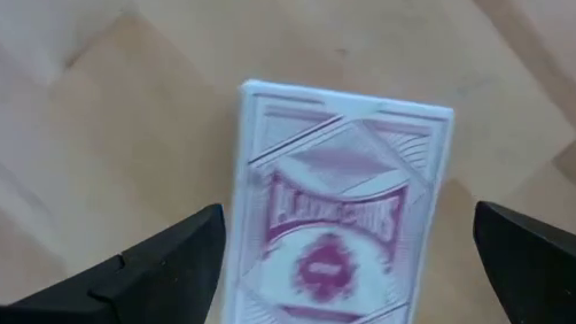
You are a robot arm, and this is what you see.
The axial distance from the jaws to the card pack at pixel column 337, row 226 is 1cm.
